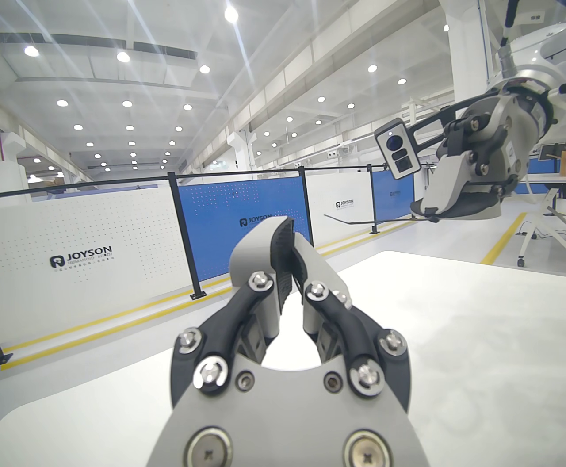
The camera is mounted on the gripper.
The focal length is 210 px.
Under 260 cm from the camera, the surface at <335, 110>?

No.

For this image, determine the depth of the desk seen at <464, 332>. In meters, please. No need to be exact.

0.33 m.

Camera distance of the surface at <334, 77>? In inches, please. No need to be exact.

181 in.

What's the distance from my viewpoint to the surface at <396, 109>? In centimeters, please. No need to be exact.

470 cm.

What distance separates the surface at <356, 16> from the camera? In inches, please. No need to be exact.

132 in.

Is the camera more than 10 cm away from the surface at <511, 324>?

Yes.

